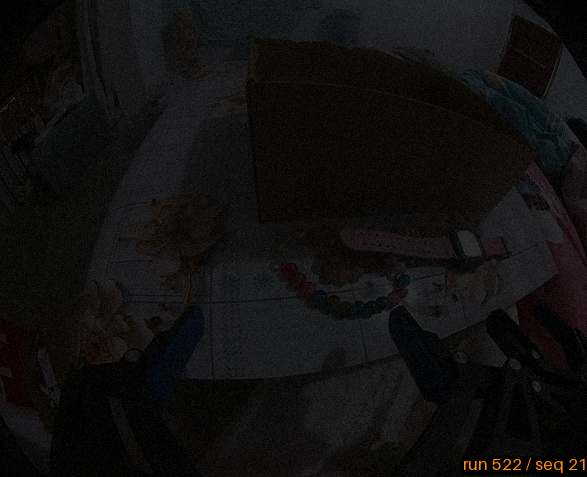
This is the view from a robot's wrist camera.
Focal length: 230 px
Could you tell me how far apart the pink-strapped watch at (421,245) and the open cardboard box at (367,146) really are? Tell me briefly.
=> 105 millimetres or so.
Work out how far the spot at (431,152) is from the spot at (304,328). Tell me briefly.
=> 178 millimetres
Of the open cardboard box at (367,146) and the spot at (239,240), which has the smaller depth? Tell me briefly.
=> The open cardboard box at (367,146) is nearer the lens.
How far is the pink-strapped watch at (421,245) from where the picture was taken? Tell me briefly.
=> Somewhere near 185 millimetres.
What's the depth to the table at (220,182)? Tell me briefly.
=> It's 226 millimetres away.
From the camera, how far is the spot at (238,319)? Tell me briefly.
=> Estimated at 159 millimetres.
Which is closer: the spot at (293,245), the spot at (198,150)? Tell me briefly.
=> Looks like the spot at (293,245).
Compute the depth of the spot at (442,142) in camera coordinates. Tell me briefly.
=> Somewhere near 144 millimetres.
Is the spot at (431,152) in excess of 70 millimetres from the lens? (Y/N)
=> Y
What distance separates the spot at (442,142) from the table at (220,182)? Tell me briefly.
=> The distance is about 219 millimetres.
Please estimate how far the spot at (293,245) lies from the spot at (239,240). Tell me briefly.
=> That's roughly 48 millimetres.
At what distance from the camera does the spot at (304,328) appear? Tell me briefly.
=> I'd say 159 millimetres.
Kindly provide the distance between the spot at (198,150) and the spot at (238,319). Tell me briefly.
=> Close to 220 millimetres.
